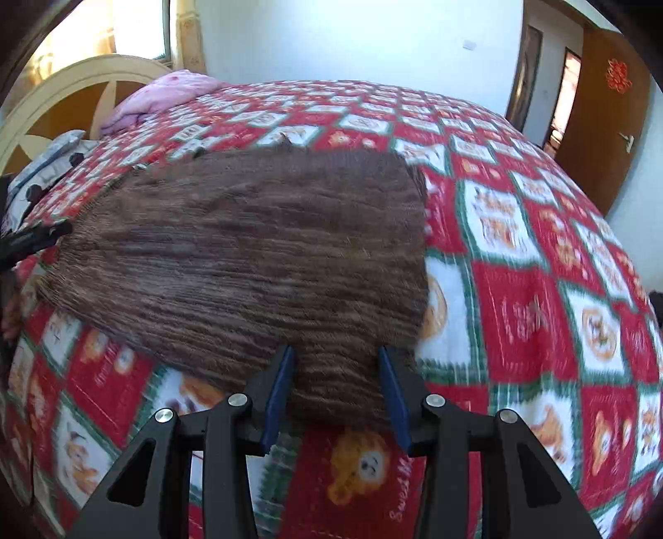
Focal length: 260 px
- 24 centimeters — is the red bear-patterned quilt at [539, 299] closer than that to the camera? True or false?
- true
